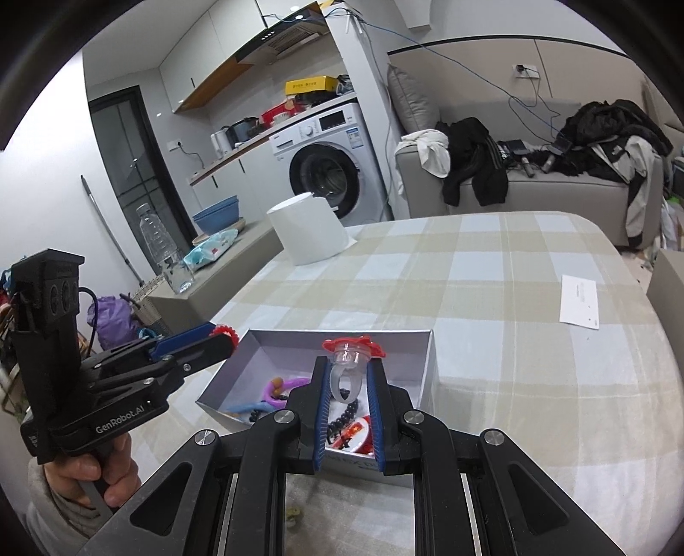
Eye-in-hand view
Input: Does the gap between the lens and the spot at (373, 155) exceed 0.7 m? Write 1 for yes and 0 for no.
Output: 1
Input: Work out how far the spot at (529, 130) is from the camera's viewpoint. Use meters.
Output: 0.997 m.
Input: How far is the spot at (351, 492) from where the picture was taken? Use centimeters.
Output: Estimated at 15.4 cm.
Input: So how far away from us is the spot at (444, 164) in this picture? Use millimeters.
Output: I'd estimate 935 mm.
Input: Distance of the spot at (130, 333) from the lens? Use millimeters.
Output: About 940 mm.
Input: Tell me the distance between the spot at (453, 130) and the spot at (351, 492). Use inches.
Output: Around 55.4 in, point to point.
